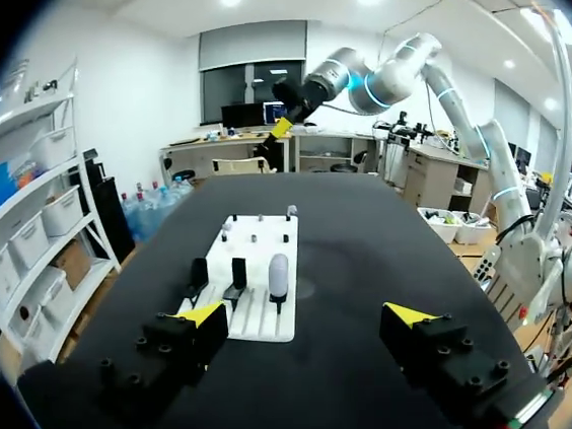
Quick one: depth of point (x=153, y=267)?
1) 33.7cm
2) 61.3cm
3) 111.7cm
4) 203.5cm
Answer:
1) 33.7cm
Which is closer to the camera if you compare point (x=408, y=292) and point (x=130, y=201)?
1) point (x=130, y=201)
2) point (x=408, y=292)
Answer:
2) point (x=408, y=292)
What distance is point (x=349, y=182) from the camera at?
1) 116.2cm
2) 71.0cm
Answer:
2) 71.0cm
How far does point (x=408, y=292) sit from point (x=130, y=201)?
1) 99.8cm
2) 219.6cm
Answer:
2) 219.6cm
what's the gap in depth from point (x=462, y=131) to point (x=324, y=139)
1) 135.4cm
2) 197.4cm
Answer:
2) 197.4cm
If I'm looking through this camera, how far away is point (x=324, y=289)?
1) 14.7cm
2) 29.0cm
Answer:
2) 29.0cm
